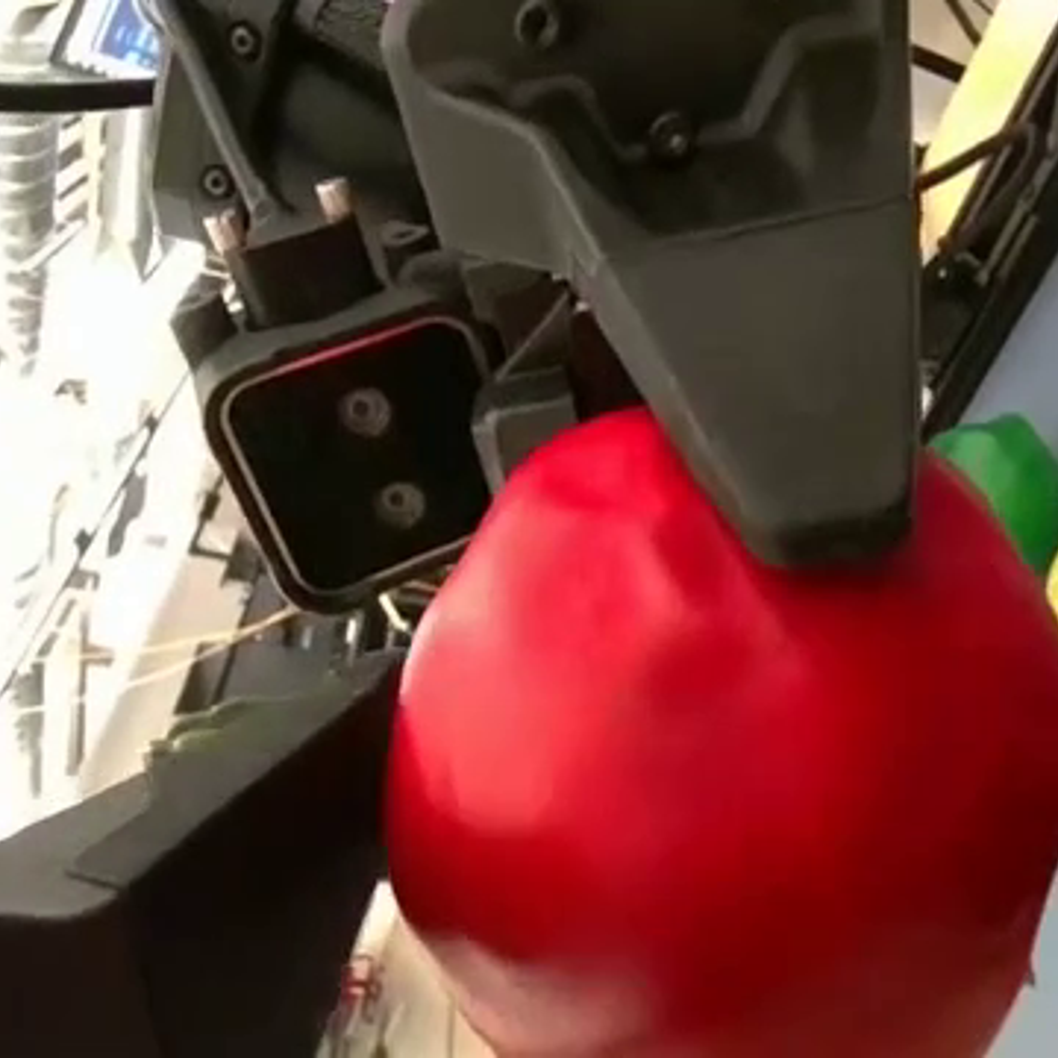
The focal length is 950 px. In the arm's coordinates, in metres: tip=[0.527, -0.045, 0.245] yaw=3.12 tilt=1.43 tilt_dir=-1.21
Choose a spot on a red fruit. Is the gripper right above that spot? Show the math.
Red fruit: pixel (742, 780)
Where the gripper would land: right of the picture
Error right in the picture ≈ 0.026 m (measured in the arm's xy plane; from this camera angle, the point appears left of the landing spot)
Error up in the picture ≈ -0.028 m
Picture right, in the arm's axes = (cos(yaw), sin(yaw)) = (cos(3.12), sin(3.12)) = (-1.000, 0.022)
Picture up, in the arm's axes = (-sin(yaw), cos(yaw)) = (-0.022, -1.000)
Move = error right · picture right + error up · picture up = 0.026 · (-1.000, 0.022) + (-0.028) · (-0.022, -1.000) = (-0.025, 0.029) m
Goal = tip + move = (0.527, -0.045) + (-0.025, 0.029) = (0.502, -0.016) m
Distance to move = √((-0.025)² + 0.029²) = 0.038 m
Lined up (within 0.02 m)? 0.038 ≥ 0.02, so no
